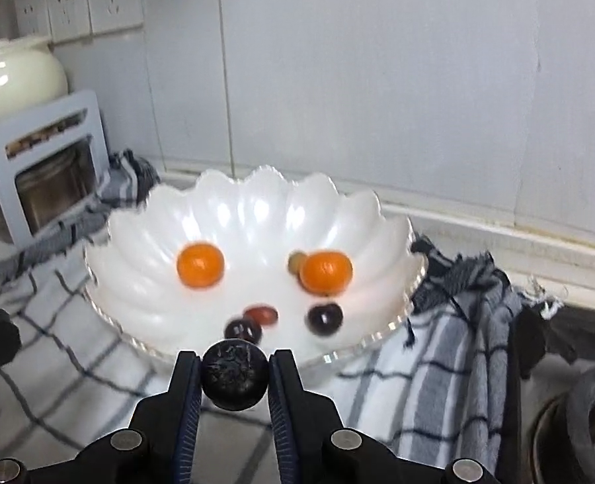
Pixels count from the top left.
Estimate the distance between the camera and the surface at [247, 483]. Round it.
9 in.
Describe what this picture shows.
A black gripper holds a dark round object in front of a scalloped white bowl containing orange fruits and a few smaller round items, set on a checked cloth by a pale wall.
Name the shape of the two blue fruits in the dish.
They're orange, not blue; roundish.
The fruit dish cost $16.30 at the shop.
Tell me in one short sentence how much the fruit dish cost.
The fruit dish cost $16.30.
Check: the bowl at pixel [129, 253] nearer than 6 in to camera?
No.
what is distance of the surface at [134, 434] to the camera
Round it.
3 in.
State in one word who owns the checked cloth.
Unknown
